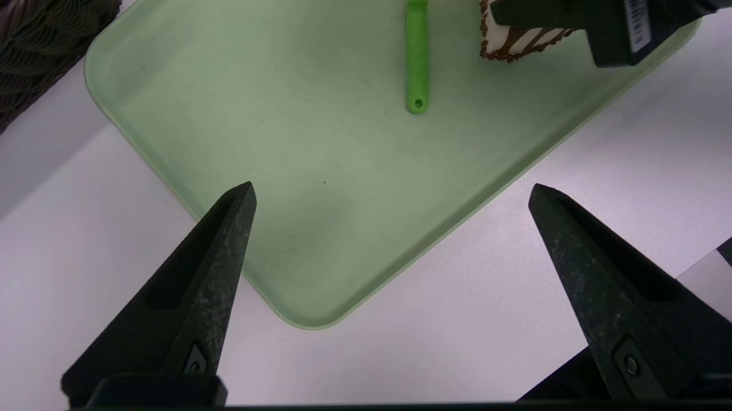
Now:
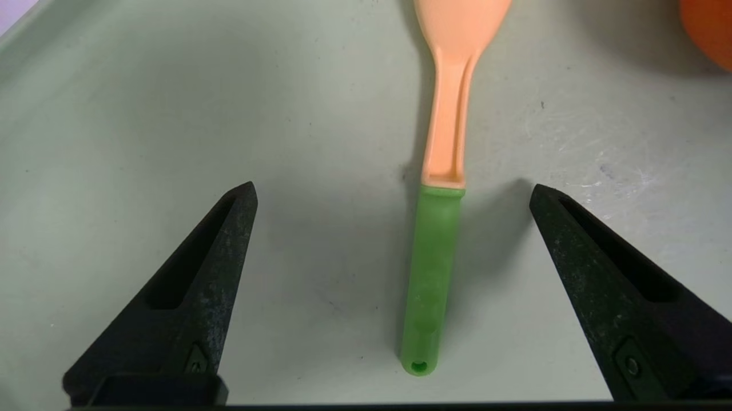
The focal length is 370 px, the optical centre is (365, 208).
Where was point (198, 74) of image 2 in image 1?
out of view
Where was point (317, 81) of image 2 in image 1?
out of view
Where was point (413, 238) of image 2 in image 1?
[406, 34]
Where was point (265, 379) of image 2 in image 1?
[332, 136]
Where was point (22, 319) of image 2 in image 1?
[182, 123]
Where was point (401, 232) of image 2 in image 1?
[400, 37]
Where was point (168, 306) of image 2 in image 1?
on the gripper
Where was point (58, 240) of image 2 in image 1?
[208, 69]
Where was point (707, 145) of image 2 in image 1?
out of view
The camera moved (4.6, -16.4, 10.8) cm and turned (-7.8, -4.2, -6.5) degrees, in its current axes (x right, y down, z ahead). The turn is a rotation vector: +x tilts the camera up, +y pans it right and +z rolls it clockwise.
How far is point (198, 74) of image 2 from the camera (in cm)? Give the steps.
Same point in image 1: out of view, so can't triangulate
Depth by eye: about 13.4 cm
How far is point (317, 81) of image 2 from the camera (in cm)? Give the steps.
Same point in image 1: out of view, so can't triangulate
Depth by eye: about 13.0 cm
